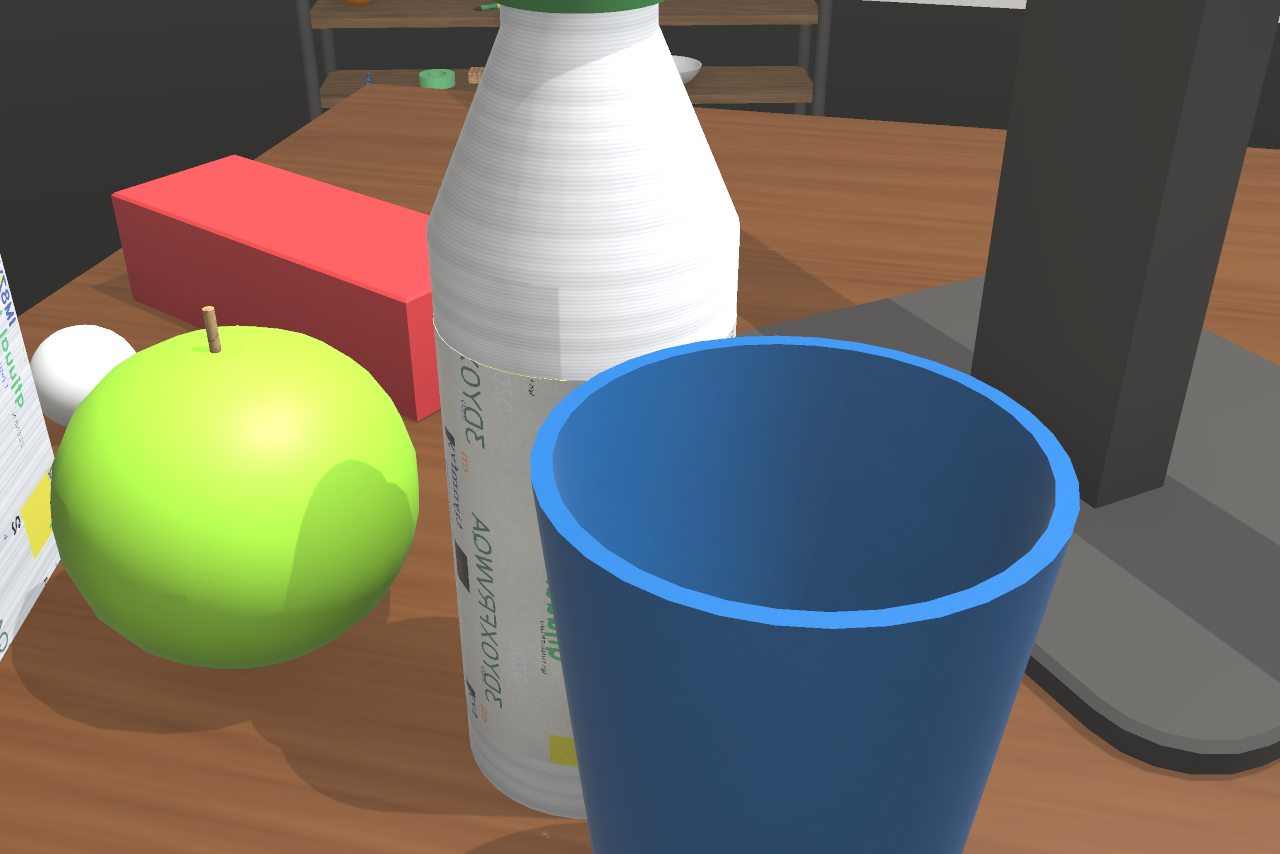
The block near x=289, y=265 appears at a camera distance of 414 mm.
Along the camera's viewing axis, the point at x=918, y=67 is 3879 mm out.
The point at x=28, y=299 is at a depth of 2448 mm.
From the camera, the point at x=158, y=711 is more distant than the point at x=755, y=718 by 139 mm.
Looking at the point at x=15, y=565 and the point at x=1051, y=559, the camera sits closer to the point at x=1051, y=559.
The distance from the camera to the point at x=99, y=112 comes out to 3464 mm.
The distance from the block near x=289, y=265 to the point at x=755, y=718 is 300 mm.
